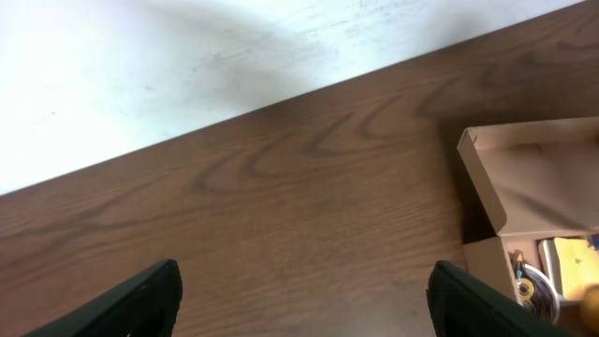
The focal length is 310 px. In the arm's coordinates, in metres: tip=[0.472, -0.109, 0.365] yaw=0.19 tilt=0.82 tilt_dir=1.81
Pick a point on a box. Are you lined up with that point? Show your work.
Box: pixel (524, 178)
Spot straight below the gripper: (312, 284)
Offset right in the picture: about 0.296 m
Offset up in the picture: about 0.139 m
Picture right, in the arm's axes = (cos(yaw), sin(yaw)) = (cos(0.19), sin(0.19)) = (0.982, 0.189)
Picture up, in the arm's axes = (-sin(yaw), cos(yaw)) = (-0.189, 0.982)
Move = offset right * picture right + offset up * picture up = 0.296 * (0.982, 0.189) + 0.139 * (-0.189, 0.982) = (0.264, 0.192) m
Target = tip + move = (0.472, -0.109) + (0.264, 0.192) = (0.736, 0.083) m
Length of the move = sqrt(0.264^2 + 0.192^2) = 0.326 m
Lined up (within 0.02 m)? 0.326 >= 0.02, so no
